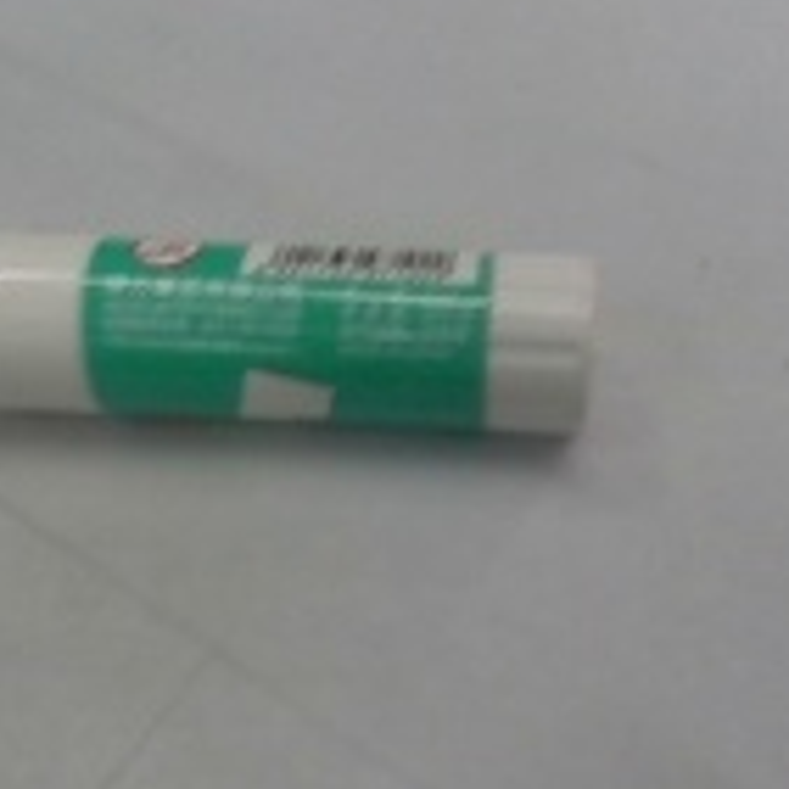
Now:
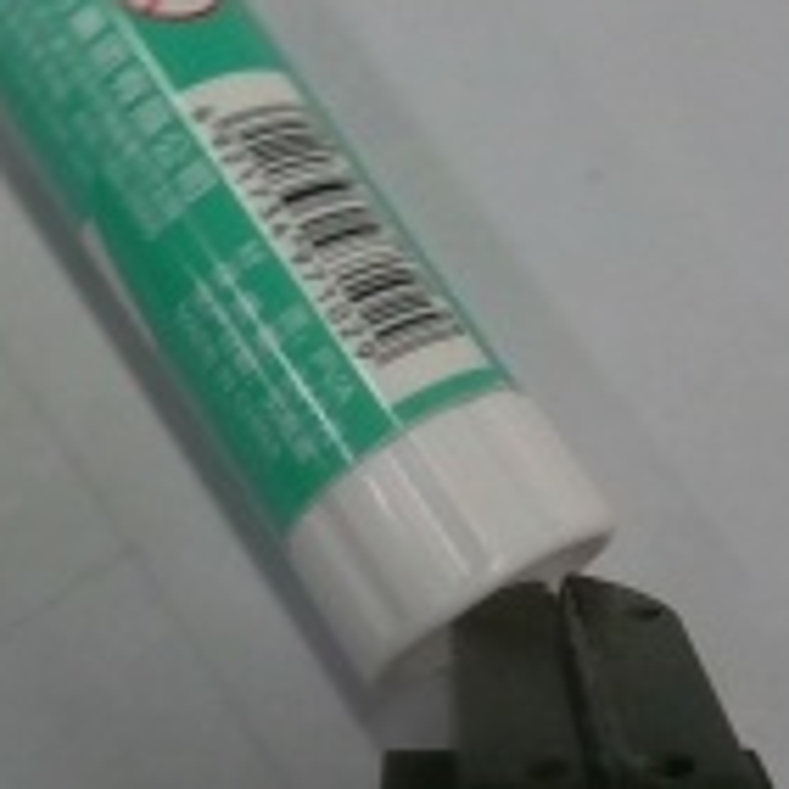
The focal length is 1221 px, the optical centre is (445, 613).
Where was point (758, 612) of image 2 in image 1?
[627, 550]
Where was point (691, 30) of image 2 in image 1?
[452, 241]
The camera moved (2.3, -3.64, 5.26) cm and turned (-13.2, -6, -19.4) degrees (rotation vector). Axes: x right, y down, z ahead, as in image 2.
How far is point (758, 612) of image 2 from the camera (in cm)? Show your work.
Match in image 1: (627, 550)
Lens distortion: small
Corrected for the turn = (627, 550) rotated by (13.2, 6, 19.4) degrees = (827, 352)
Disparity in y = 352 − 612 = -260 px
Pixels from centre = 352 − 613 = -261 px
Depth = (focal length × move down − pixels from centre × move ahead) / disparity = (1221 × (-3.64) − (-261) × 5.26) / (-260) = (-4444.44 − (-1372.86)) / (-260) = -3071.58 / (-260) = 11.8 cm
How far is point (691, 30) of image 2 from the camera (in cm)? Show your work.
Match in image 1: (452, 241)
Lens distortion: small
Corrected for the turn = (452, 241) rotated by (13.2, 6, 19.4) degrees = (775, -47)
Disparity in x = 775 − 691 = 84 px
Pixels from centre = 775 − 445 = 330 px
Depth = (focal length × move right − pixels from centre × move ahead) / disparity = (1221 × 2.3 − 330 × 5.26) / 84 = (2808.3 − 1735.8) / 84 = 1072.5 / 84 = 12.8 cm
